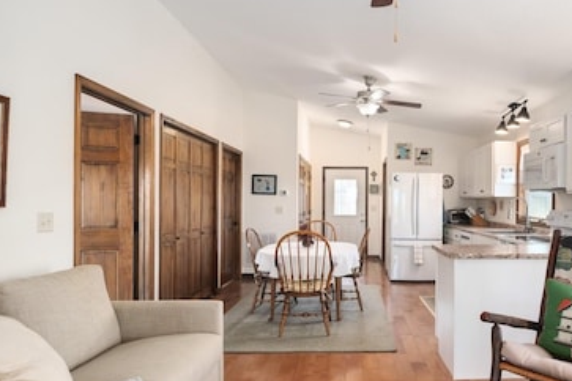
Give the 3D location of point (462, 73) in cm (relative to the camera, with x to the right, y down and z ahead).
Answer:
(175, -116, 363)

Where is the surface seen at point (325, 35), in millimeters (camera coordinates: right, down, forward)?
(390, -1367, 3527)

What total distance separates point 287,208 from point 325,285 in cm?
272

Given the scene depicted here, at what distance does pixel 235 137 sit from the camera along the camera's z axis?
610cm

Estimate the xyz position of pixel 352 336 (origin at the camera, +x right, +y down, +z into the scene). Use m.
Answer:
(0.62, 1.32, 3.46)

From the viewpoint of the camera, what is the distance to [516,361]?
5.69 ft

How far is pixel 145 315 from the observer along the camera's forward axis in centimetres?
240

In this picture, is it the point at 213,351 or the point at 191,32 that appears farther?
the point at 191,32

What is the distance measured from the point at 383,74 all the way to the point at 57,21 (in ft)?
9.29

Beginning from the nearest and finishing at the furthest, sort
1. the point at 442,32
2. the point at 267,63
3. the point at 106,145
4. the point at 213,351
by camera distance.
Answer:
the point at 213,351 → the point at 442,32 → the point at 106,145 → the point at 267,63

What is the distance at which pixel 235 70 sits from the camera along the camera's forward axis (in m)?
5.39

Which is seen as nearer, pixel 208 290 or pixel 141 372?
pixel 141 372

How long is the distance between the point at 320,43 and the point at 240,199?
3.20 m

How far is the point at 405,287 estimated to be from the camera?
17.9 feet

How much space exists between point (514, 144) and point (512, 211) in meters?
0.94

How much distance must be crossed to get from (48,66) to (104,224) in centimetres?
148

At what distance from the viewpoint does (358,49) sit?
3664mm

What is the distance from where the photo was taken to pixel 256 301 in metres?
4.45

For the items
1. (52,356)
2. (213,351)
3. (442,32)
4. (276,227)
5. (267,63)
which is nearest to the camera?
(52,356)

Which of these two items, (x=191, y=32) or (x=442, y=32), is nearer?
(x=442, y=32)

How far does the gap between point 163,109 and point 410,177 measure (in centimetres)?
357

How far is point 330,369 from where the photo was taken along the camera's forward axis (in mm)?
2831

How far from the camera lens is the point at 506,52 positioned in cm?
299
